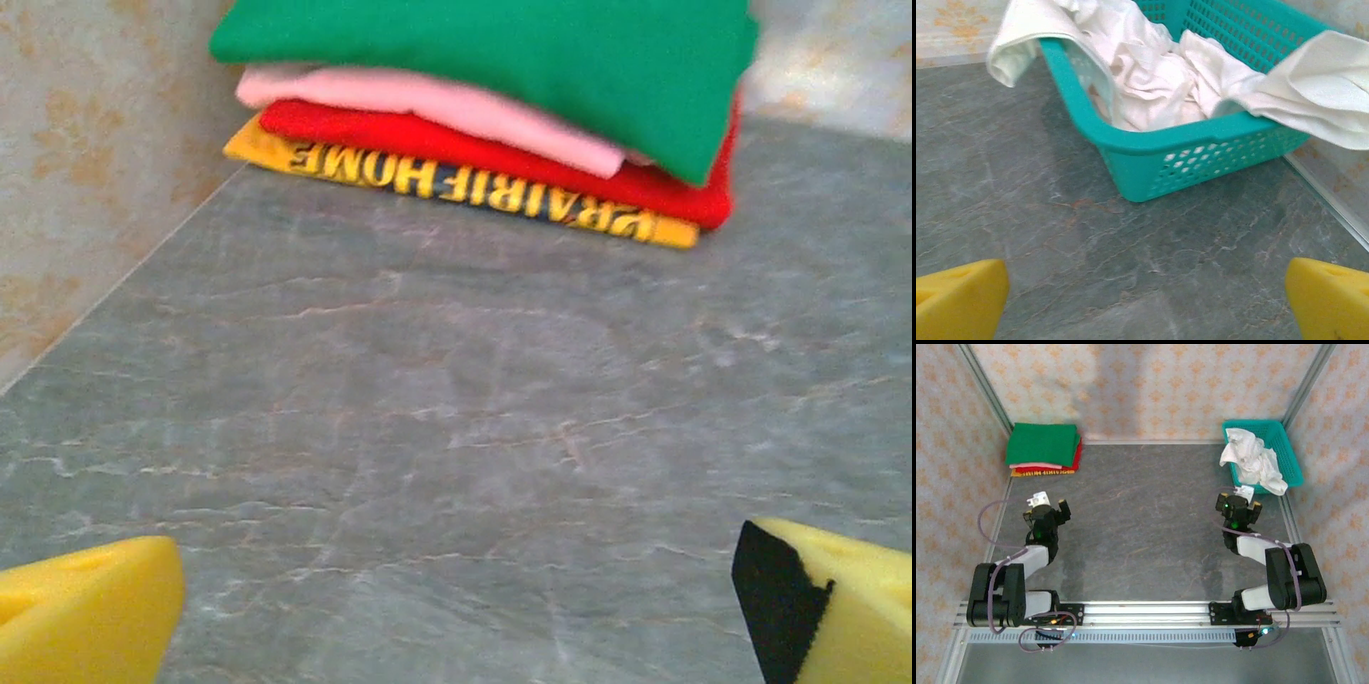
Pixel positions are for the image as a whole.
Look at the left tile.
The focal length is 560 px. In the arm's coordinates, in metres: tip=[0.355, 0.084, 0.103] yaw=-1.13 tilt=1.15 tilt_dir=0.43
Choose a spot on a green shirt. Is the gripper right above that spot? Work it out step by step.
Green shirt: at (542, 50)
Going straight down, the gripper lands at: (451, 664)
Error right in the picture ≈ 0.043 m
Error up in the picture ≈ 0.252 m
Picture right, in the arm's axes = (cos(yaw), sin(yaw)) = (cos(-1.13), sin(-1.13)) = (0.427, -0.904)
Picture up, in the arm's axes = (-sin(yaw), cos(yaw)) = (0.904, 0.427)
Move = error right * picture right + error up * picture up = 0.043 * (0.427, -0.904) + 0.252 * (0.904, 0.427) = (0.246, 0.069) m
New position = tip + move = (0.355, 0.084) + (0.246, 0.069) = (0.601, 0.153) m
Distance to move = sqrt(0.246^2 + 0.069^2) = 0.255 m
Lined up (within 0.02 m)? 0.255 >= 0.02, so no
